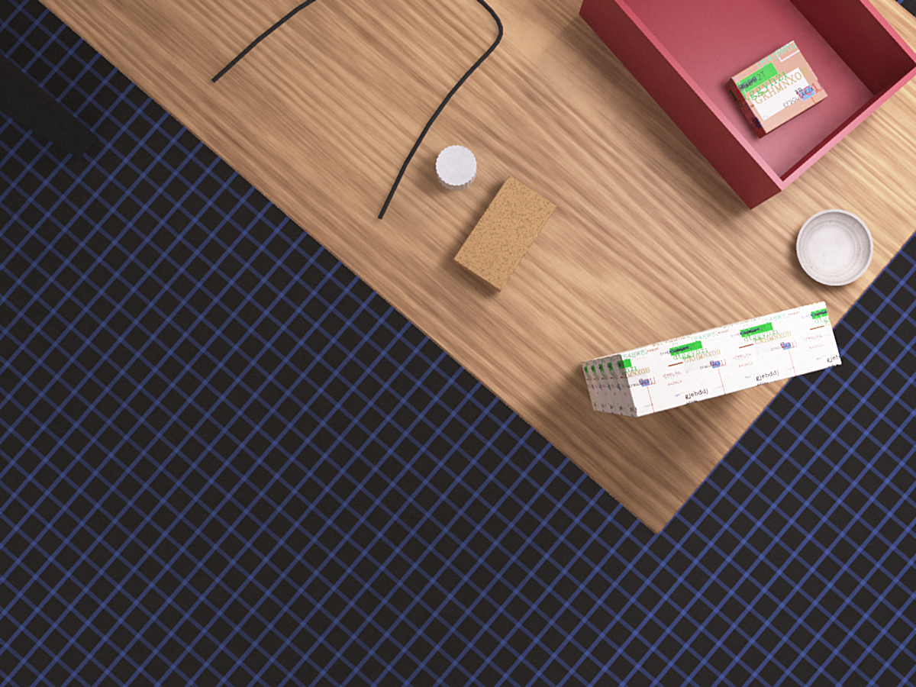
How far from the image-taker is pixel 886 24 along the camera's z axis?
3.665 ft

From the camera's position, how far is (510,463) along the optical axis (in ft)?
6.832

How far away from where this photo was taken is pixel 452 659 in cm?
206.7

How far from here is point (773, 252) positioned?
122.8 cm

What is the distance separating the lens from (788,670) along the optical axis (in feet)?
6.778

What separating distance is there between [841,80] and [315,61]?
0.604 meters

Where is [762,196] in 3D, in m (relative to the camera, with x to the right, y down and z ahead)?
(0.331, -0.160, 1.167)

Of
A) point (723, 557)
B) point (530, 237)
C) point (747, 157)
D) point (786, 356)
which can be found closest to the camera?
point (786, 356)

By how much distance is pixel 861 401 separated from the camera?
2.087 meters

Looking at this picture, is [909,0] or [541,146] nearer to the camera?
[541,146]

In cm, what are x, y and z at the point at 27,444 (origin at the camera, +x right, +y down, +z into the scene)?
(-83.6, 19.6, 208.4)

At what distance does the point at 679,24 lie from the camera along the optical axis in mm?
1236

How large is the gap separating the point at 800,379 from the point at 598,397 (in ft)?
3.506

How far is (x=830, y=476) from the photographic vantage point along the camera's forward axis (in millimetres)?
2081

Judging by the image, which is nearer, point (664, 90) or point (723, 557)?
point (664, 90)

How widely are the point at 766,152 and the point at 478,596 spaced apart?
1143 millimetres

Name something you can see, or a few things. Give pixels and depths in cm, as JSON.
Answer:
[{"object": "box", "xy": [504, 233], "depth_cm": 120.2}, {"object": "bowl", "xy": [834, 247], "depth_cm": 122.4}]
